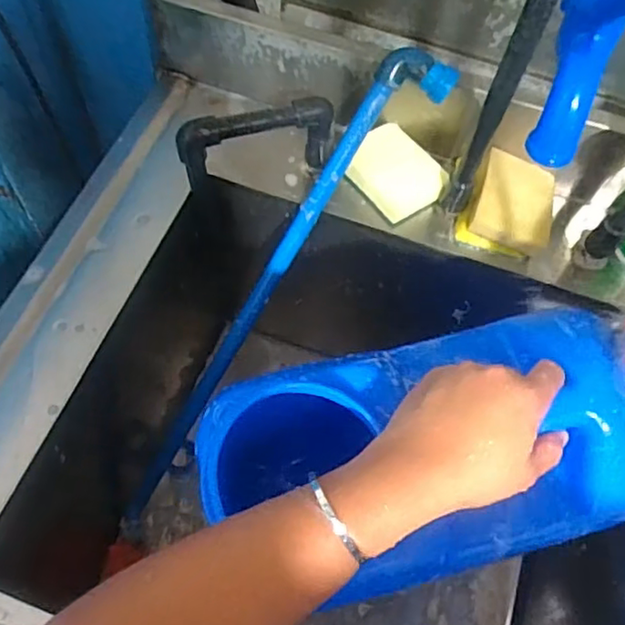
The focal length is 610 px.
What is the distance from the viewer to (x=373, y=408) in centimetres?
41.2

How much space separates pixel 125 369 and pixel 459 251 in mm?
396

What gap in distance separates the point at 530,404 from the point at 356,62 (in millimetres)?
412

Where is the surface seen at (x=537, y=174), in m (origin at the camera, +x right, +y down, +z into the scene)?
(0.234, -0.143, 0.635)

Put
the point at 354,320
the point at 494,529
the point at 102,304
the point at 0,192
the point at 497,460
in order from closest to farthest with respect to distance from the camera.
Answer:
the point at 497,460 → the point at 494,529 → the point at 102,304 → the point at 0,192 → the point at 354,320

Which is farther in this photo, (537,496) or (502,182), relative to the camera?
(502,182)

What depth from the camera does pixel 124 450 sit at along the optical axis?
821mm

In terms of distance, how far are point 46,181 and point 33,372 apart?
16.03 inches

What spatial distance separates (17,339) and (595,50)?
511mm

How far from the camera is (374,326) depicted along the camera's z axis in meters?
1.01

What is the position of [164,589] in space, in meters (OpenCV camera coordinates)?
(-0.068, 0.127, 0.280)

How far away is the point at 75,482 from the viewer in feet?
2.06

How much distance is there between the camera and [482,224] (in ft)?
1.95

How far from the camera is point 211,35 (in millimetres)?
649

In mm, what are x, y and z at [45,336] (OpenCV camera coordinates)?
(-246, 22, 562)

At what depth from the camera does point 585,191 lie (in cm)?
68.6

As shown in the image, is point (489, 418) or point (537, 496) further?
point (537, 496)

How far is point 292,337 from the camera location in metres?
0.98

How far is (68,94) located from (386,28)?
429 mm

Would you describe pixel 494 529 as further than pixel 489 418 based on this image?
Yes

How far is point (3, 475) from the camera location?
1.645 feet

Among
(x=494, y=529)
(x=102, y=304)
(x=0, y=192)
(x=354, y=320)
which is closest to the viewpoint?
(x=494, y=529)

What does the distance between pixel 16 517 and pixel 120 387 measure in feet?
0.75
